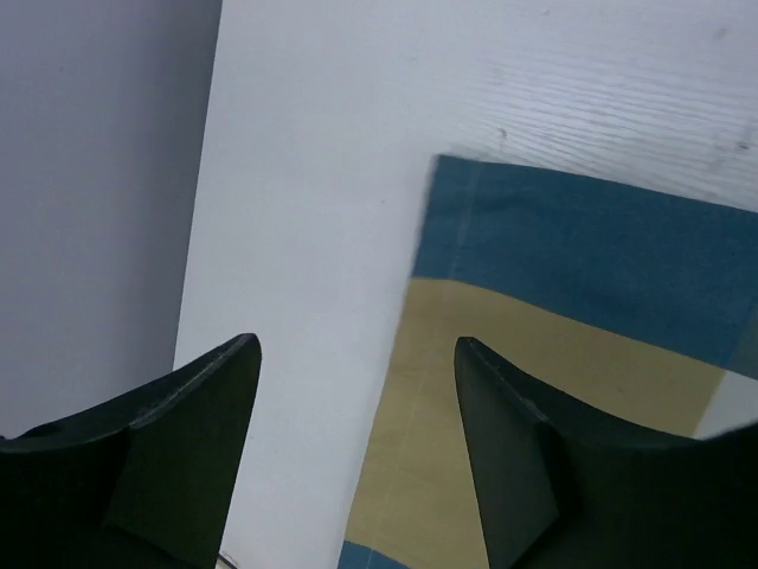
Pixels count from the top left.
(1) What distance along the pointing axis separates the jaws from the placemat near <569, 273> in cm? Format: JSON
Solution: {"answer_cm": 6.5}
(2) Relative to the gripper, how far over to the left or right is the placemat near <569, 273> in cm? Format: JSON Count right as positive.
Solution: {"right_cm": 9.8}
